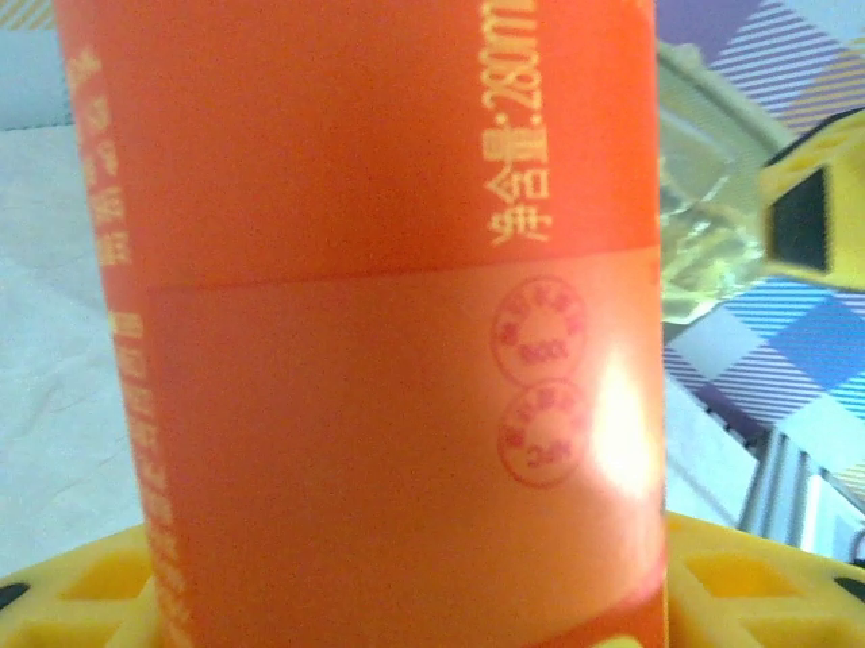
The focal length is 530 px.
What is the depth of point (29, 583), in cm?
6.2
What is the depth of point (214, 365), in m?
0.048
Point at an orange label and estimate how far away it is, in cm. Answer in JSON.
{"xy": [365, 339], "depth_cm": 4.7}
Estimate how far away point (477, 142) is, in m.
0.046
